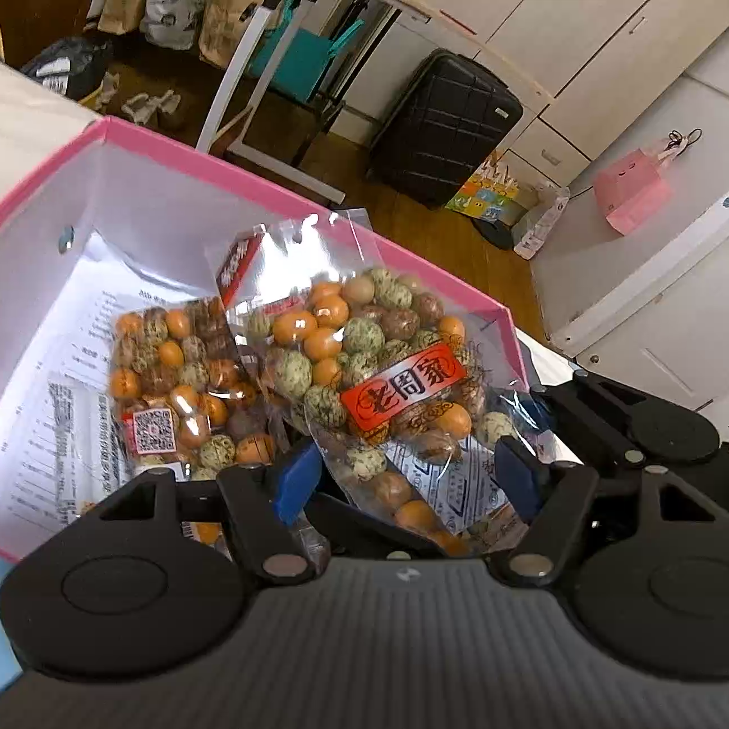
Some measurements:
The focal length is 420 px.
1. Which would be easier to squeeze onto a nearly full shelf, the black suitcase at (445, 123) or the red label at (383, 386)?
the red label
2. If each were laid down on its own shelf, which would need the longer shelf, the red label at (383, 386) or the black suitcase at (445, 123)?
the black suitcase
